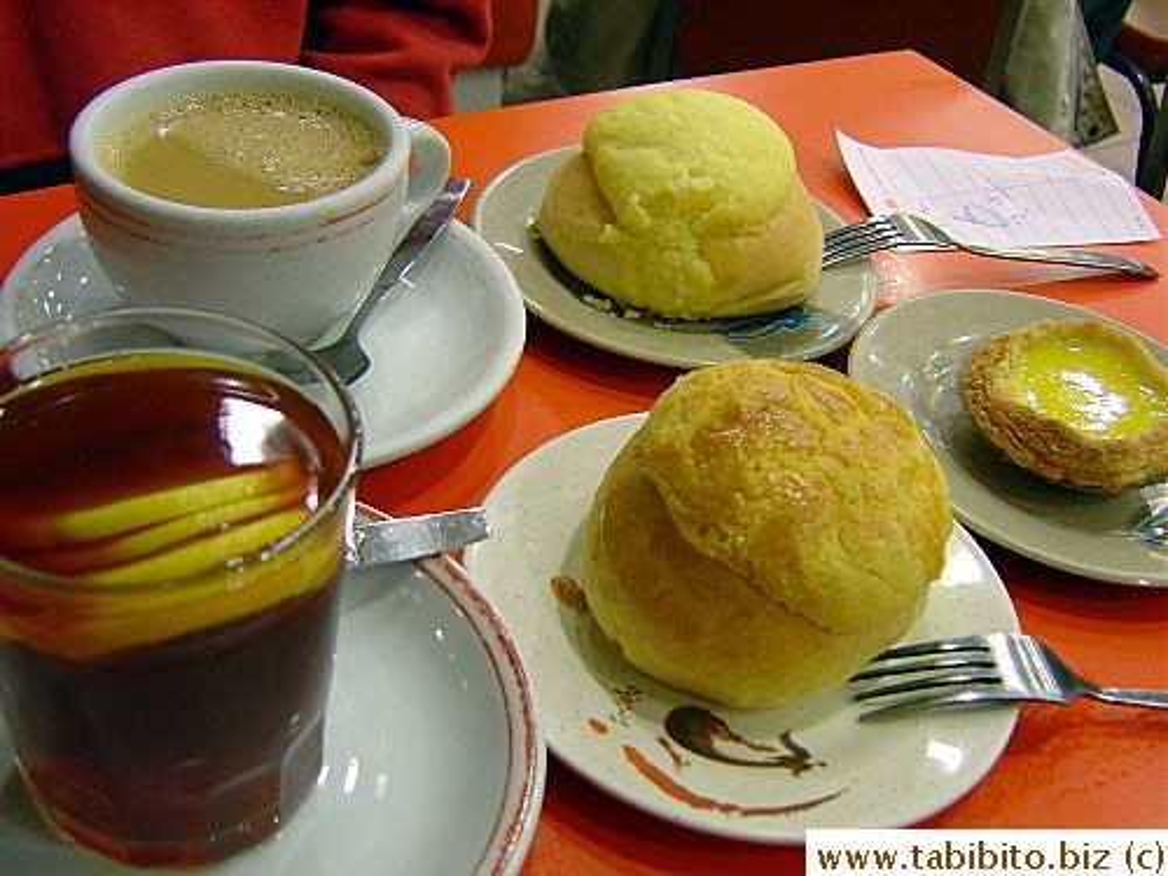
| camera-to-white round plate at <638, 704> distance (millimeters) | 438 |
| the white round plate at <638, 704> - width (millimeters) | 150 |
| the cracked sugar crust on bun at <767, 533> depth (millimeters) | 428 |
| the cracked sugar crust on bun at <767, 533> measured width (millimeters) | 94 |
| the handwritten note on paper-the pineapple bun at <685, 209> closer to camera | pineapple bun |
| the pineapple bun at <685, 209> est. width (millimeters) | 99 |
